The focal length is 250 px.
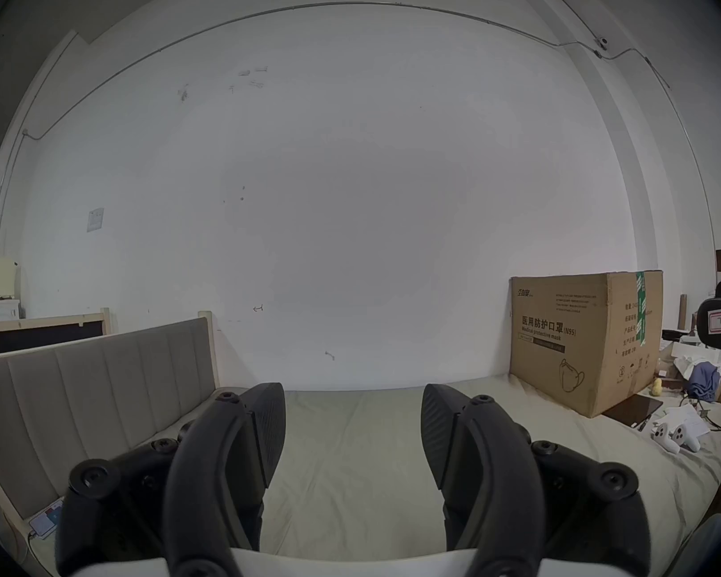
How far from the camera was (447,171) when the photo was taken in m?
1.146

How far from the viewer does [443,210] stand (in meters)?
1.149

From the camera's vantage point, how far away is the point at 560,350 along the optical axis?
787 millimetres

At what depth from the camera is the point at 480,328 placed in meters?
1.162

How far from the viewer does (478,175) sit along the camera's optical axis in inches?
45.13

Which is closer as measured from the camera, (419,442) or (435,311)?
(419,442)

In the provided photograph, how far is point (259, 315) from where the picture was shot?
1137 mm

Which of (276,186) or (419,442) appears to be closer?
(419,442)

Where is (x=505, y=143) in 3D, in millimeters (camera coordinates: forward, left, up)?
(1143, -842, 818)

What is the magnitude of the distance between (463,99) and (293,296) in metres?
1.479

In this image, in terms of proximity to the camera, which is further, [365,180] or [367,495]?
[365,180]

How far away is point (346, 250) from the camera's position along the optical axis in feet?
3.753

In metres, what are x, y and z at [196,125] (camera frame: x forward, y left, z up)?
(1.116, 1.002, 0.994)

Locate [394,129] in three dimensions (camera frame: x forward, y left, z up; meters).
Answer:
(1.141, -0.184, 0.827)

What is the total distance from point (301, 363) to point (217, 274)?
60.2cm

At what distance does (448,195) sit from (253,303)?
3.556ft

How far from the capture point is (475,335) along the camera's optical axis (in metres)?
1.161

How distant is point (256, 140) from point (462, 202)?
3.708ft

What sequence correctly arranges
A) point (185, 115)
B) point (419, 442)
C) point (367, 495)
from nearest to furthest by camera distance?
point (367, 495)
point (419, 442)
point (185, 115)

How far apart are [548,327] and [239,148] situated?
1.735 metres

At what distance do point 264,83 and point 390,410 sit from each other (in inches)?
73.31

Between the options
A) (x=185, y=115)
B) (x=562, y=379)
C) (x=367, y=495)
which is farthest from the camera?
(x=185, y=115)

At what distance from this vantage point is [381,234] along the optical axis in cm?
114.6
